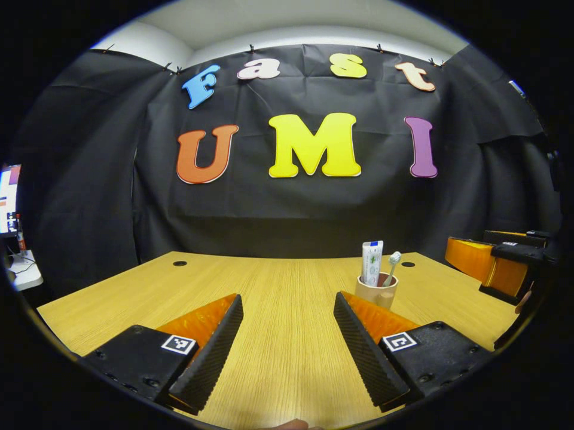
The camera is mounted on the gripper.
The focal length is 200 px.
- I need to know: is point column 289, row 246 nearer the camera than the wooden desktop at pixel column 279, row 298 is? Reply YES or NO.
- NO.
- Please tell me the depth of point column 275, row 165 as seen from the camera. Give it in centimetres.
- 70.1 centimetres.
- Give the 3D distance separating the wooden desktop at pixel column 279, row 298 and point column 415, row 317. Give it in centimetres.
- 32.5 centimetres.
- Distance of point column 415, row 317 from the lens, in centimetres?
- 27.7 centimetres.
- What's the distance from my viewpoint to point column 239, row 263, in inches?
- 26.2 inches.
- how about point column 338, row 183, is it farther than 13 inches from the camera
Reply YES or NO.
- YES.
